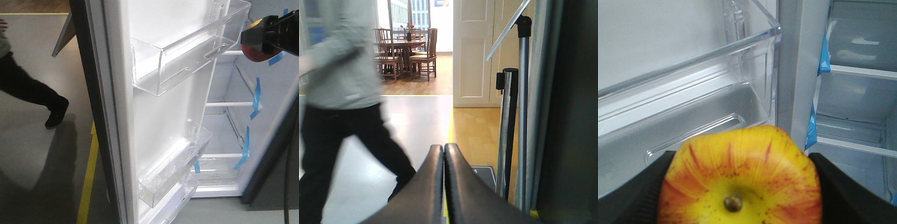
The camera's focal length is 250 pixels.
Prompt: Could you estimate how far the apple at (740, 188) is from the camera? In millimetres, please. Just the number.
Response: 84

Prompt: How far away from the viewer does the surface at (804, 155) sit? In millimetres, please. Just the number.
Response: 97

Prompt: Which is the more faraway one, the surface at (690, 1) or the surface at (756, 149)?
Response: surface at (690, 1)

